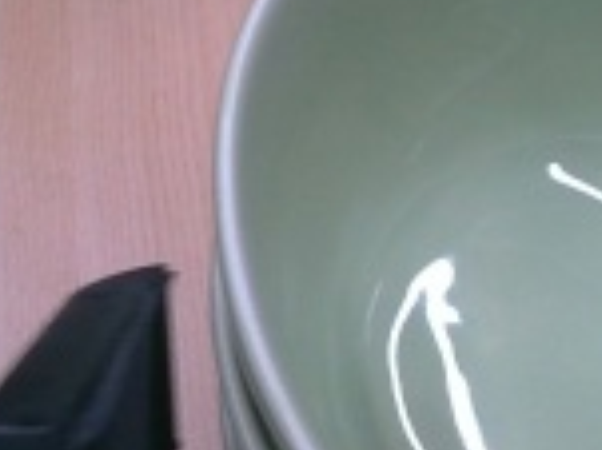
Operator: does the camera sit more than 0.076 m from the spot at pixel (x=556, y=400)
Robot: Yes
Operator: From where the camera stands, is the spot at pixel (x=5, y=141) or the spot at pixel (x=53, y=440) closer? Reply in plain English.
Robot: Between the spot at pixel (x=5, y=141) and the spot at pixel (x=53, y=440), the lens is nearest to the spot at pixel (x=53, y=440).
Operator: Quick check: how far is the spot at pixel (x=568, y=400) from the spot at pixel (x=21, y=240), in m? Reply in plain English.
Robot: The actual distance between the spot at pixel (x=568, y=400) and the spot at pixel (x=21, y=240) is close to 0.133 m.
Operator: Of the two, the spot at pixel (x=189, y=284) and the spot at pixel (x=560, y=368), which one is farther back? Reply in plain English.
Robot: Of the spot at pixel (x=189, y=284) and the spot at pixel (x=560, y=368), the camera is farther from the spot at pixel (x=189, y=284).
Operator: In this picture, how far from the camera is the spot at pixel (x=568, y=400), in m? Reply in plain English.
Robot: Along the camera's viewing axis, the spot at pixel (x=568, y=400) is 0.163 m out.
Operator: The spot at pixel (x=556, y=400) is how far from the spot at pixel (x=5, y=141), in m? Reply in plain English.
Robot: The vector from the spot at pixel (x=5, y=141) to the spot at pixel (x=556, y=400) has a length of 0.153 m.
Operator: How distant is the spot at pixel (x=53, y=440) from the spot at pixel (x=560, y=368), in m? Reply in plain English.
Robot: The vector from the spot at pixel (x=560, y=368) to the spot at pixel (x=53, y=440) has a length of 0.120 m.
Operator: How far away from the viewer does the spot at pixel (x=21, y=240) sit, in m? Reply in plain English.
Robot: The depth of the spot at pixel (x=21, y=240) is 0.215 m.
